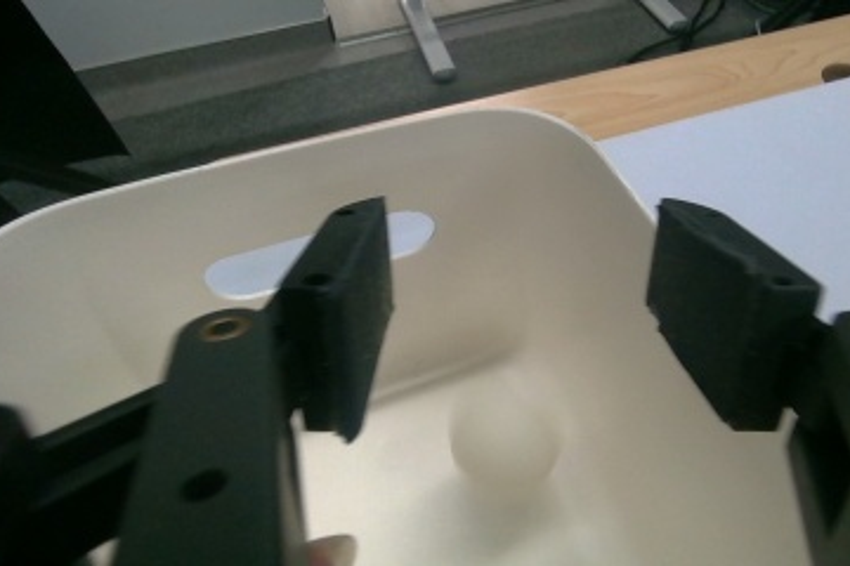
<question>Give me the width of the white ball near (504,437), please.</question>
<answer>around 5.3 centimeters</answer>
